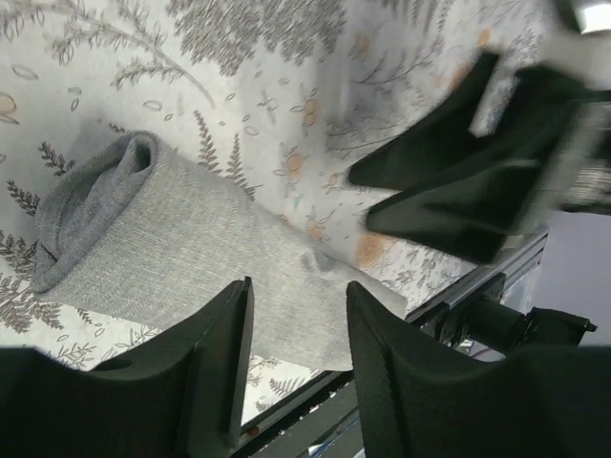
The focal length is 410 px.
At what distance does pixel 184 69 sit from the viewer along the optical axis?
0.198m

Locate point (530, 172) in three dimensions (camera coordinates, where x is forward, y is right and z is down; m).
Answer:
(0.204, 0.112, -0.028)

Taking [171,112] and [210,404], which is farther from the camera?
[171,112]

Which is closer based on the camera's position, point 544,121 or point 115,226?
point 115,226

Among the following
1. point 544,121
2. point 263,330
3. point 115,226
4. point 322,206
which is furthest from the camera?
point 322,206

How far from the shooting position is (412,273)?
436 millimetres

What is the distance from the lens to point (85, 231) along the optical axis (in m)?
0.157

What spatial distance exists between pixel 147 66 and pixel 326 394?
0.318 metres

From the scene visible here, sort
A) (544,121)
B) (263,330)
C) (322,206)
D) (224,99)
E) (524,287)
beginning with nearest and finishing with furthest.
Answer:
(544,121)
(224,99)
(263,330)
(322,206)
(524,287)

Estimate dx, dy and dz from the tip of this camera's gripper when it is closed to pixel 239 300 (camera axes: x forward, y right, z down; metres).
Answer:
(-0.029, -0.016, 0.000)

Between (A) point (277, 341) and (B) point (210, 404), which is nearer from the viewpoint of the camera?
(B) point (210, 404)

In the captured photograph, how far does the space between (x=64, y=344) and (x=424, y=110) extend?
1.034ft

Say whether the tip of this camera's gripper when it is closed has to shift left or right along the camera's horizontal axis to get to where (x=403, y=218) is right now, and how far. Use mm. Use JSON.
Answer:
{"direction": "right", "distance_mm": 57}

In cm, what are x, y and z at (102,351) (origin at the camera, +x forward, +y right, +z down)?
(21.1, -10.6, 6.4)

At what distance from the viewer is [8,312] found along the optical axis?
17.4cm

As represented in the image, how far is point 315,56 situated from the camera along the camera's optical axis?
0.828 ft

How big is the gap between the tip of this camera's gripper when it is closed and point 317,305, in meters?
0.149

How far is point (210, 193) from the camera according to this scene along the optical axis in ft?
0.616

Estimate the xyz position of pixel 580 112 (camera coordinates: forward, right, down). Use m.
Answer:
(0.184, 0.124, -0.053)

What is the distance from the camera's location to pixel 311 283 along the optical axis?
28.3cm

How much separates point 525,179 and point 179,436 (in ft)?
0.666

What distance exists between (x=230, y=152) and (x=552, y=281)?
2.601 ft

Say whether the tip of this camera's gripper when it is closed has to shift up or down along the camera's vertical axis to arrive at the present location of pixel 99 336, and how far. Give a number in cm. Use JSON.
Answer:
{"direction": "down", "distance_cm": 3.5}

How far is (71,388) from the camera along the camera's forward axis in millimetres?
39

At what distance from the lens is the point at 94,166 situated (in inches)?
6.82

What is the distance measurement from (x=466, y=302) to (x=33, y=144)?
0.525 meters
